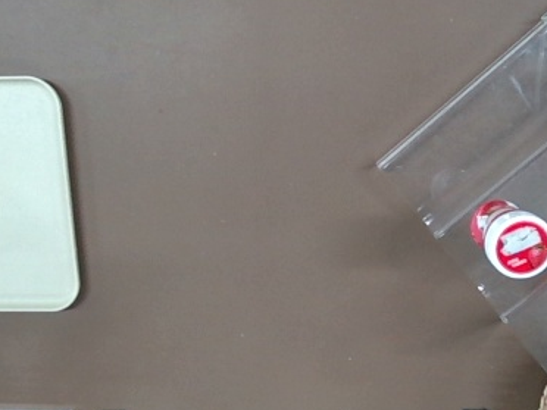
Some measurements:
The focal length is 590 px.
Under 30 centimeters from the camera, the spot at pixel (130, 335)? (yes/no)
No

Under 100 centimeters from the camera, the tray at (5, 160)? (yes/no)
Yes

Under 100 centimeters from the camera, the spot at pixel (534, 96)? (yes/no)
Yes

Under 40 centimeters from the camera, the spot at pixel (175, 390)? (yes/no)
No

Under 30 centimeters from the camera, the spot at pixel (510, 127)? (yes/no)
No

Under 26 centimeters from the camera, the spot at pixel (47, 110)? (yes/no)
No

